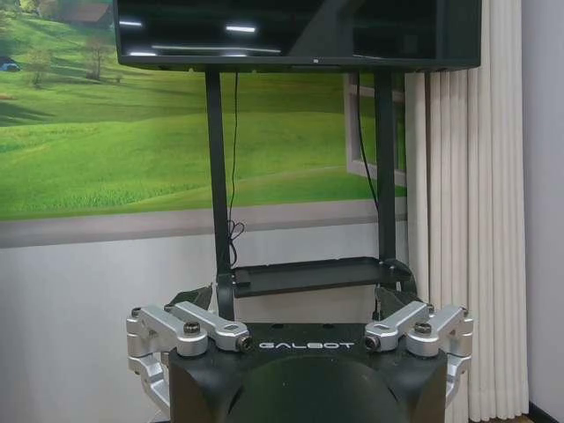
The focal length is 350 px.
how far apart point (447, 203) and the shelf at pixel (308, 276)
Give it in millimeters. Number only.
494
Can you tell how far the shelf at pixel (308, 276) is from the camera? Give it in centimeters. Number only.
95.0
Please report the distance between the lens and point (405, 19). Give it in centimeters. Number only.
89.6
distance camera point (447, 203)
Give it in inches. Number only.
41.6
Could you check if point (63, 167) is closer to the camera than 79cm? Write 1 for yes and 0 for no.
0
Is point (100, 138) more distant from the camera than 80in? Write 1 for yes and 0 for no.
0
